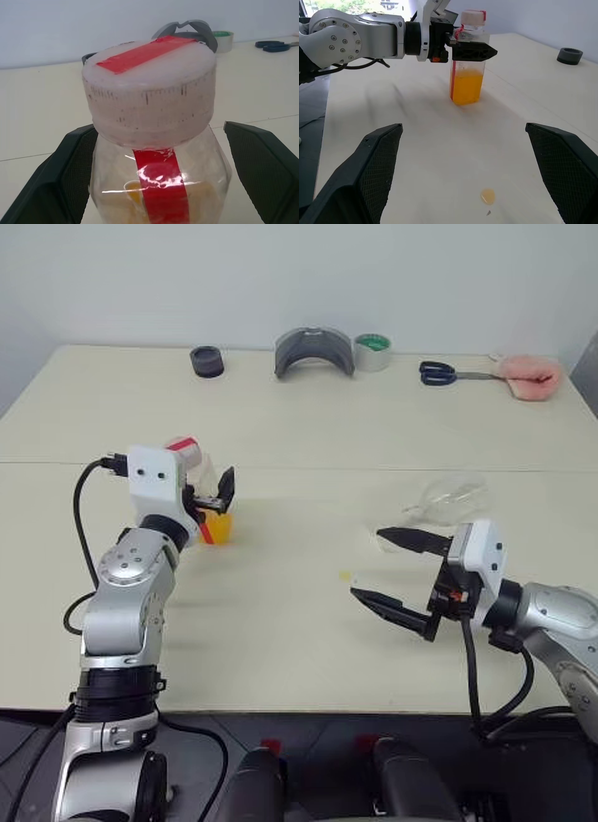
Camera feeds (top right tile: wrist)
<question>How far is the small orange drop at (488, 196) from me, looking through this camera?</question>
<answer>0.20 meters</answer>
